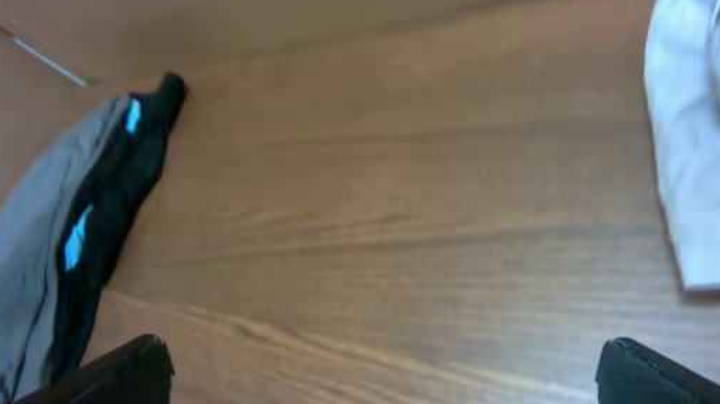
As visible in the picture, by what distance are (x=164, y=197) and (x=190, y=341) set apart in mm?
224

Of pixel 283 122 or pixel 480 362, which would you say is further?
pixel 283 122

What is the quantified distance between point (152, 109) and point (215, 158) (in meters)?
0.171

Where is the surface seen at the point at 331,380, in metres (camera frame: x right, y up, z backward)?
(-0.023, -0.149, -0.385)

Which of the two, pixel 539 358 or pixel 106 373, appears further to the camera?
pixel 539 358

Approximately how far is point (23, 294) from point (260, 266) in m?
0.365

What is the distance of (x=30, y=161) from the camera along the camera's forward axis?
0.910 meters

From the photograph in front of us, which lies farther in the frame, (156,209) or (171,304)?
(156,209)

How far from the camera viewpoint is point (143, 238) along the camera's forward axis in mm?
607

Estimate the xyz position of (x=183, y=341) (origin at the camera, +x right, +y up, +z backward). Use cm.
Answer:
(-18.3, -14.5, -48.9)

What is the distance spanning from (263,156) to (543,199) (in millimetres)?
337

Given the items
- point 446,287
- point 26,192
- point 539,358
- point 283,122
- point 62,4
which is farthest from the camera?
point 26,192

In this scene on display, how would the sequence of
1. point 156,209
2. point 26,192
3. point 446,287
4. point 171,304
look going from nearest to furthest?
point 446,287
point 171,304
point 156,209
point 26,192

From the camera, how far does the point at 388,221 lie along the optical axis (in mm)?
431

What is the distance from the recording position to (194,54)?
73.7cm

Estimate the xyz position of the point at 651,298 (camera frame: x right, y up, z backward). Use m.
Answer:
(0.195, -0.065, -0.297)

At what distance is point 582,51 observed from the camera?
1.347ft

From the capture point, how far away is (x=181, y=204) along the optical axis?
1.975 ft

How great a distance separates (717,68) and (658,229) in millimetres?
114

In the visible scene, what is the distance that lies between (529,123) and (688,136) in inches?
5.05

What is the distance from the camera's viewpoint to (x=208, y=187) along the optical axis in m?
0.590

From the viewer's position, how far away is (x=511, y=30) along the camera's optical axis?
1.522ft

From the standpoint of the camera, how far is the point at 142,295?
55.4 cm
